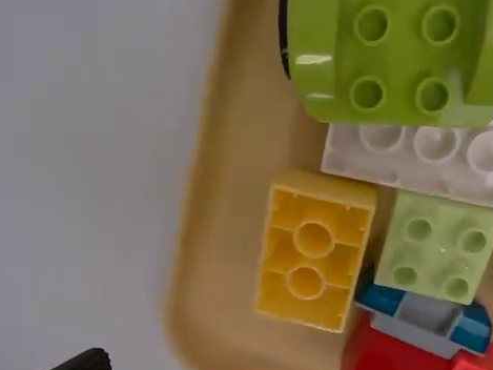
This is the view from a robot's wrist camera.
**Length of the yellow block located at (315, 250)?
[A] 5.3 cm [B] 9.1 cm [C] 26.5 cm [D] 15.5 cm**
[A] 5.3 cm

**How broad is the yellow block located at (315, 250)?
[A] 3.4 cm [B] 5.1 cm**
[A] 3.4 cm

**Width of the pale green block located at (440, 246) greater than 1.6 cm?
[A] No [B] Yes**
[B] Yes

**Measure how far the long white block located at (443, 155) and the yellow block located at (315, 250) are from each other.
[A] 5.2 cm [B] 3.6 cm**
[A] 5.2 cm

**In this picture, how far from the camera is the pale green block located at (440, 246)?
[A] 4.6 cm [B] 23.4 cm [C] 7.9 cm [D] 13.6 cm**
[D] 13.6 cm

